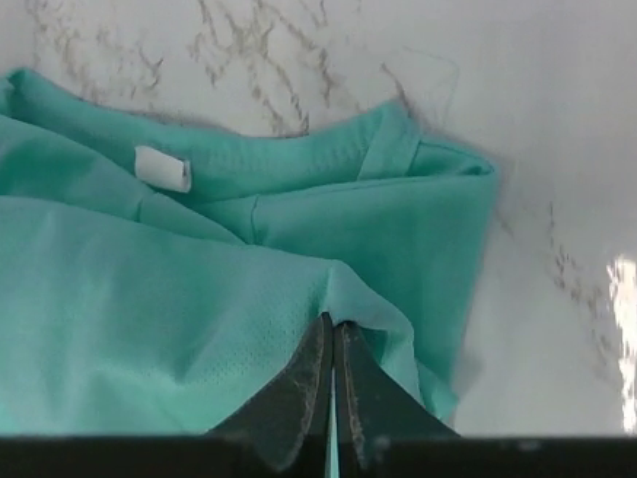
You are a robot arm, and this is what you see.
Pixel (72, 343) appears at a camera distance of 183 mm.
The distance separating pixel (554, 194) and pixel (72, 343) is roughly 162 mm.
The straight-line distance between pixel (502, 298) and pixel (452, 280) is 19 mm.
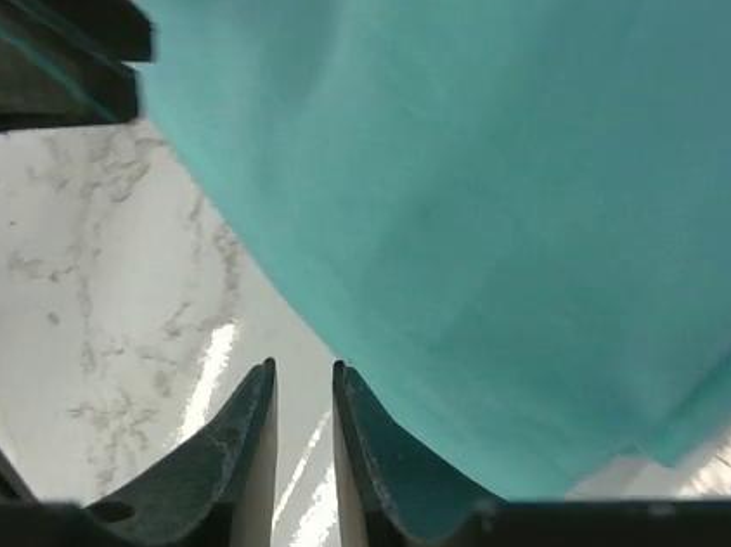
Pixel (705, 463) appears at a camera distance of 181 mm.
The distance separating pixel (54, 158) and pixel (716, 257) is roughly 292 mm.
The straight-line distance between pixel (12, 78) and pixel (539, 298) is 142 mm.
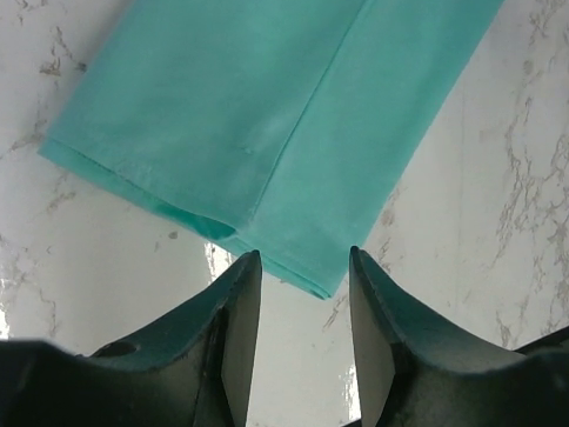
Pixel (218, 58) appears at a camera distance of 271 mm.
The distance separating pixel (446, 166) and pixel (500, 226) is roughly 95 mm.
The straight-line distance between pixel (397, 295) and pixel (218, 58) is 208 mm.
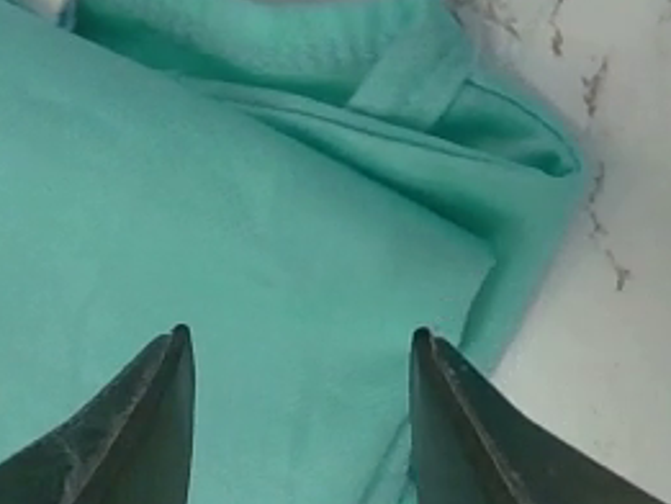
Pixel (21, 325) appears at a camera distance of 223 mm.
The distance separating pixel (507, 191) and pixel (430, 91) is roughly 24 mm.
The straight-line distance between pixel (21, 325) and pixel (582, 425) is 122 mm.
